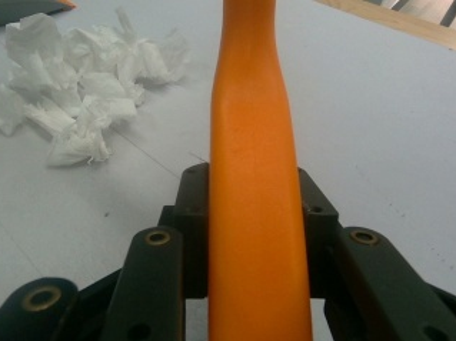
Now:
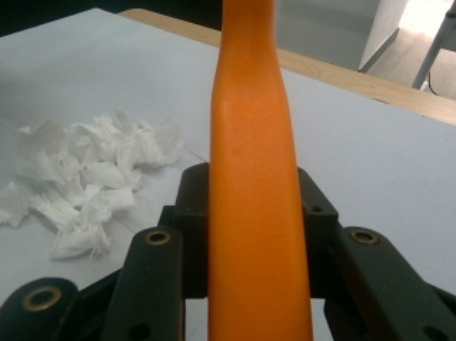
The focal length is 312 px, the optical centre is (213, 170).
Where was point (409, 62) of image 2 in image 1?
[428, 19]
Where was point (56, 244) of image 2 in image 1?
[51, 150]
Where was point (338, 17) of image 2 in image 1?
out of view
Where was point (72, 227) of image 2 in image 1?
[68, 134]
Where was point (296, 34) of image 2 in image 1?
out of view
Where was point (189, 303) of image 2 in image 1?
hidden
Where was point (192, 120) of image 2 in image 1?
[199, 41]
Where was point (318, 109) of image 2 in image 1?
[336, 36]
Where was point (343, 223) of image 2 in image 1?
[359, 147]
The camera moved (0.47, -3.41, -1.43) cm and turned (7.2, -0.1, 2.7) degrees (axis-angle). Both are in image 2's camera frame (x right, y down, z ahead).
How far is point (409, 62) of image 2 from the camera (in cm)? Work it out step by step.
Same point in image 1: (428, 19)
Lens distortion: small
With the camera's turn undone = (428, 19) rotated by (-7.2, 0.1, -2.7) degrees = (412, 55)
Shift in y = 55 - 62 = -7 px, too small to triangulate
Estimated depth ≈ 179.7 cm
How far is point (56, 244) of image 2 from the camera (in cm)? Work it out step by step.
Same point in image 1: (51, 150)
Lens distortion: small
With the camera's turn undone = (51, 150) rotated by (-7.2, 0.1, -2.7) degrees = (52, 197)
Shift in y = 197 - 244 = -47 px
Pixels from centre = 197 - 170 = 27 px
Depth = (focal length × move down - pixels from centre × move ahead) / shift = (312 × (-3.41) - 27 × (-1.43)) / (-47) = (-1063.92 - (-38.61)) / (-47) = -1025.31 / (-47) = 21.8 cm
